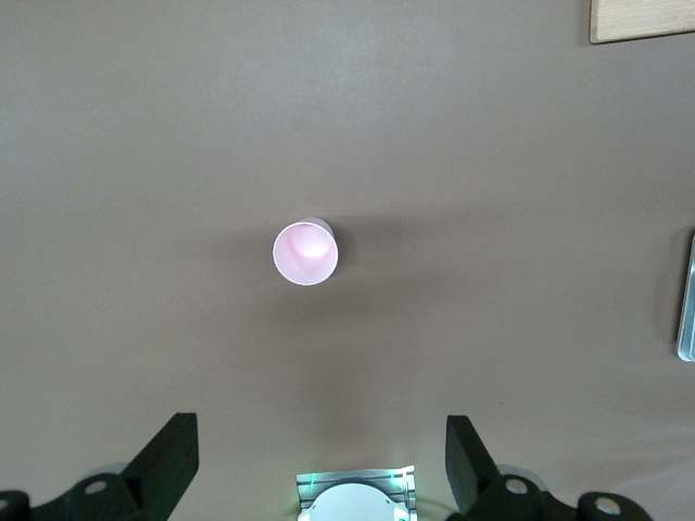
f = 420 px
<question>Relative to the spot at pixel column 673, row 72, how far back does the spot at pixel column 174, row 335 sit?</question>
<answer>About 117 mm</answer>
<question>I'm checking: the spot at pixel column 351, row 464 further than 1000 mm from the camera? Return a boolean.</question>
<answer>False</answer>
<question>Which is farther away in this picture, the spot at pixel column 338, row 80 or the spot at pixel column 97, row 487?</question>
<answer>The spot at pixel column 338, row 80</answer>
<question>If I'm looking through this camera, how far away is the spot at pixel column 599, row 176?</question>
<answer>About 541 mm</answer>
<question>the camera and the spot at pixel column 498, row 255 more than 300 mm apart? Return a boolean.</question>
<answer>True</answer>
